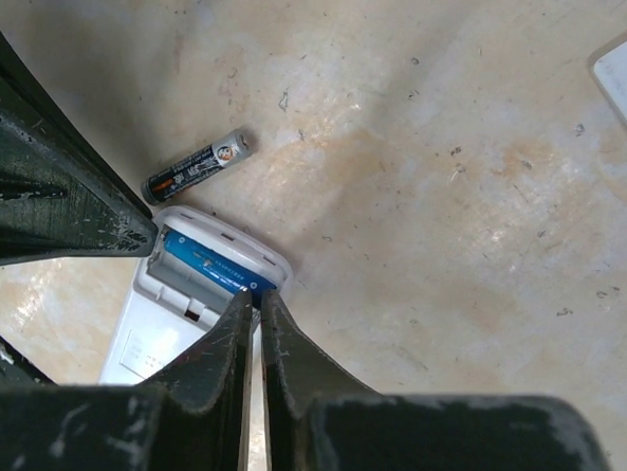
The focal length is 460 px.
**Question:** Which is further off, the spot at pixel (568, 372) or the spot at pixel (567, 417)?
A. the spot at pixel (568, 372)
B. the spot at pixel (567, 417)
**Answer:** A. the spot at pixel (568, 372)

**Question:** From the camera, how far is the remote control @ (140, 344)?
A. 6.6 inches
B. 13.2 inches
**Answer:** A. 6.6 inches

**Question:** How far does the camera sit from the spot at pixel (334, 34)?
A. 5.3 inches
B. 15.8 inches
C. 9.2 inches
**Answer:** A. 5.3 inches

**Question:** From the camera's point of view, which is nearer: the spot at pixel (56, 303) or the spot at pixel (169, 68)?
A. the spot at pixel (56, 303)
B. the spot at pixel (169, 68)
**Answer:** B. the spot at pixel (169, 68)

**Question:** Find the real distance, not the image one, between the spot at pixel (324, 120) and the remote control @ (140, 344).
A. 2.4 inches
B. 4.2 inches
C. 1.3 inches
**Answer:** B. 4.2 inches

